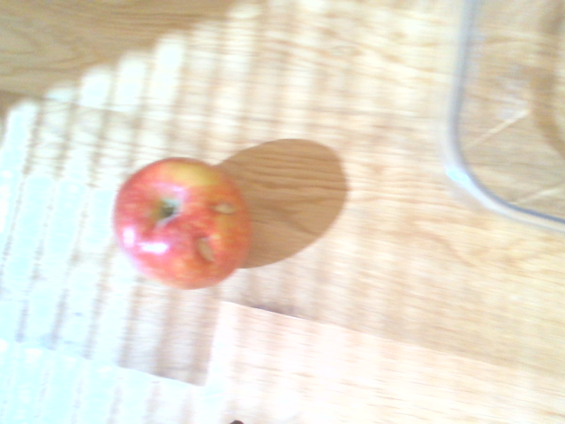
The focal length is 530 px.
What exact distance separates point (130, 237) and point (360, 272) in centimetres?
14.7

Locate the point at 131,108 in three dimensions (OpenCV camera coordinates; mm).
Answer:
(-106, -69, 376)

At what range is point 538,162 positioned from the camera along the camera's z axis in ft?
1.16

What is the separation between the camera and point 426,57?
371 millimetres

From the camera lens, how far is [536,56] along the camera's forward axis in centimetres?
36.4

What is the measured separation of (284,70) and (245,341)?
0.19 meters

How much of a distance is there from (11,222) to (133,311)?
0.11 metres

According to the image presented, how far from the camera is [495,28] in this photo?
1.210 feet

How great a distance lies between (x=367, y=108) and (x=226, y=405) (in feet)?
0.71

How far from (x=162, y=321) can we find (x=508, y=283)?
224 mm

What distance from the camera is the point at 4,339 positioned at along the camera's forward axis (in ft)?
1.18

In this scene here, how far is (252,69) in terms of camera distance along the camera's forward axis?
37.6cm

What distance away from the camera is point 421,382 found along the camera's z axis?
13.24 inches

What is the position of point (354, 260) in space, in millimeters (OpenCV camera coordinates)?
(46, 35, 351)

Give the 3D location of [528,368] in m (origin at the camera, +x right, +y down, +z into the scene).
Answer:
(0.151, 0.100, 0.335)

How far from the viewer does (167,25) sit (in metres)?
0.38

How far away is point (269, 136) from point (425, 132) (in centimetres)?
10.5

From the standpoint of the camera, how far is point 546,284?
34.2cm
